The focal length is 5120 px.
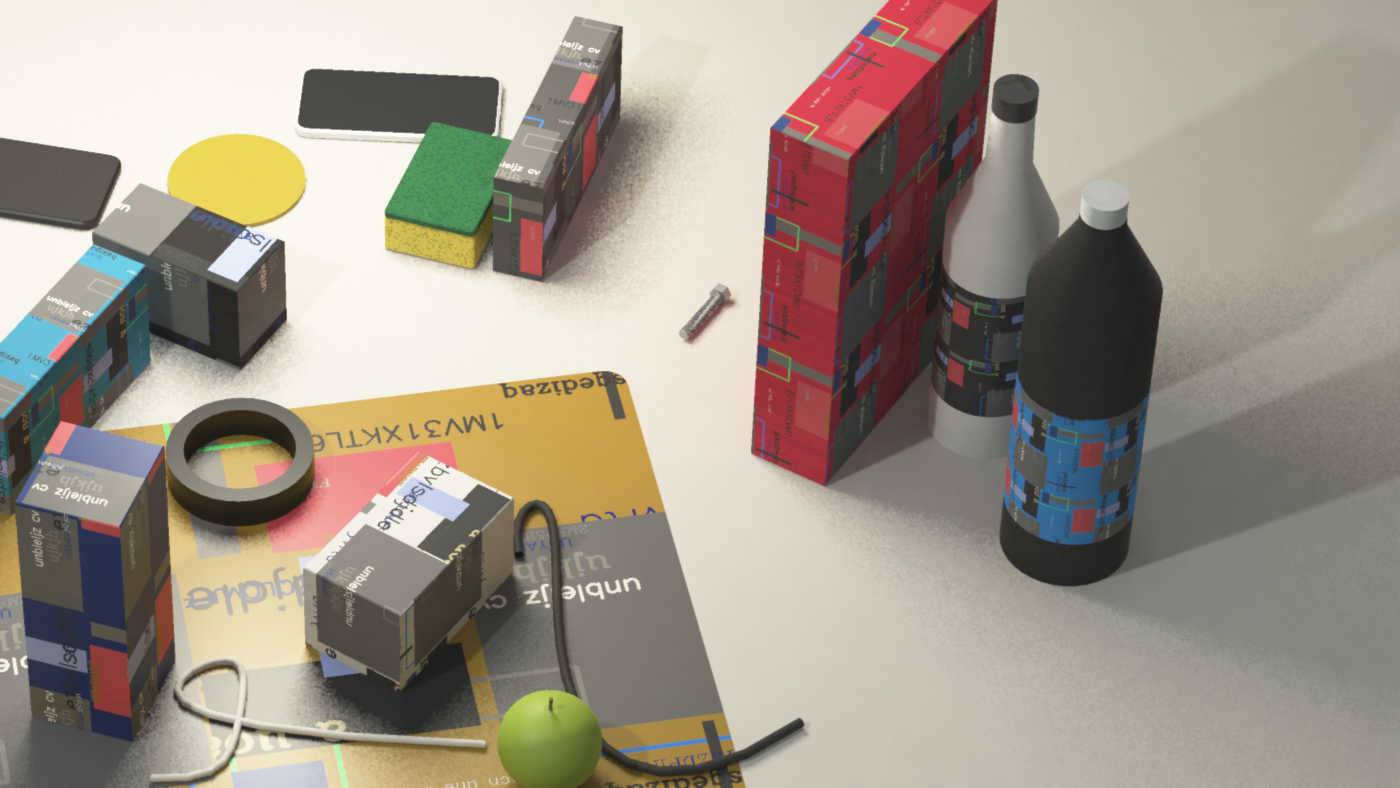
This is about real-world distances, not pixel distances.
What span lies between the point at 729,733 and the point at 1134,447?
1.072 feet

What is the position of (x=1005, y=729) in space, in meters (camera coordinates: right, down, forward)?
(0.199, 0.218, 3.329)

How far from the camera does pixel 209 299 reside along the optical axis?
3515 mm

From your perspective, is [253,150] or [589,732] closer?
[589,732]

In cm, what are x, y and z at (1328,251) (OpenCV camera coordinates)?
(45.2, -10.2, 367.7)

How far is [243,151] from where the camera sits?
3.707 m

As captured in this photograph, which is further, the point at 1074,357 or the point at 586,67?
the point at 586,67

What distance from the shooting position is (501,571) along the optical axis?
3396mm

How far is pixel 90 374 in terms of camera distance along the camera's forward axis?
3469 millimetres

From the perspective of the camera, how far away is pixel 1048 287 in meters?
3.273

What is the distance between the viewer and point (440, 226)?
361.0 centimetres

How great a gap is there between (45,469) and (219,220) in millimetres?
399

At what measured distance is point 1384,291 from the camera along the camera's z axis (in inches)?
143.63

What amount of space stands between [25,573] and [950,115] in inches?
27.26

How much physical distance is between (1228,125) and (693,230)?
1.365 feet

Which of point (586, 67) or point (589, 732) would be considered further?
point (586, 67)

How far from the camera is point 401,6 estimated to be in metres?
3.838
